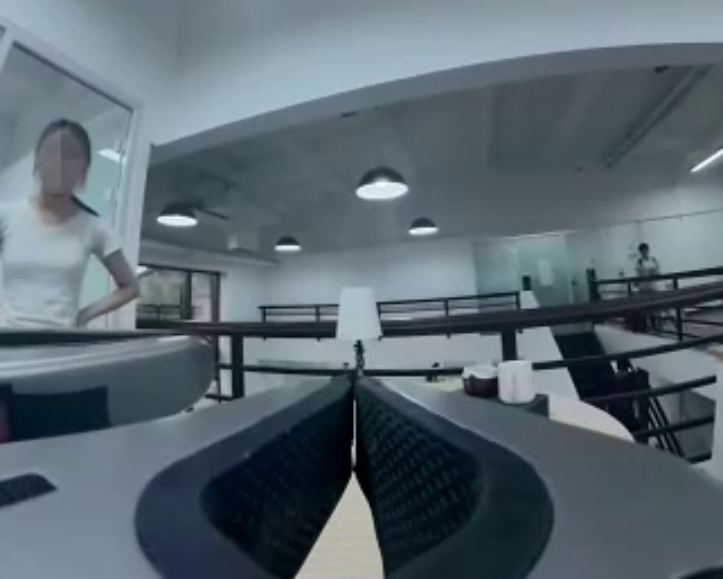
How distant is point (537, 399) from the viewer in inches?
30.47

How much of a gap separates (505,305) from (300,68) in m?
5.98

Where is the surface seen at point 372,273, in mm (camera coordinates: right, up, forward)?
(235, 321, 7119)

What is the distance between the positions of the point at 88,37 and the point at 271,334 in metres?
2.09

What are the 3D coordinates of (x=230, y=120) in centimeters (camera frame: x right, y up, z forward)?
(-77.0, 95.3, 173.4)

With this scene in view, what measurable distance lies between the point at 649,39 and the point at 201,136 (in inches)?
100.50

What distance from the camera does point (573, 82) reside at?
334.9 cm

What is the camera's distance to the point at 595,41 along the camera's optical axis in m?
1.13

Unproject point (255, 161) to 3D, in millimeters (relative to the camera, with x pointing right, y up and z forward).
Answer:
(-1756, 2054, 5153)

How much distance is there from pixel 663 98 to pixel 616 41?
13.553 feet

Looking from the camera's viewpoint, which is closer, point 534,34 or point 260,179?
point 534,34

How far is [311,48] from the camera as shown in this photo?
1.61 m

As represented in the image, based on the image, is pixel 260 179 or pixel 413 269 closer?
pixel 260 179

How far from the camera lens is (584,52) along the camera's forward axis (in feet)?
3.83

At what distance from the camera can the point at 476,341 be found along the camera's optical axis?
6.71 metres

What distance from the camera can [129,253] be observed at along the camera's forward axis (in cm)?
181.6

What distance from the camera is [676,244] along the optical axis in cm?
536.9

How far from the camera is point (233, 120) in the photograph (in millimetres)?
1728

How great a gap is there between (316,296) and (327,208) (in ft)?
6.34

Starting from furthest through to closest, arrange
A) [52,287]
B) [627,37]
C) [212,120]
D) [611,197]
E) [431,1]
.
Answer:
[611,197], [212,120], [431,1], [627,37], [52,287]

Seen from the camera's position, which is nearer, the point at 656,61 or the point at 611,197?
the point at 656,61

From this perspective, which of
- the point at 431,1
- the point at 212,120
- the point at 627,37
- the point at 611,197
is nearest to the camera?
the point at 627,37

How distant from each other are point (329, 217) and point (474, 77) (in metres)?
5.96
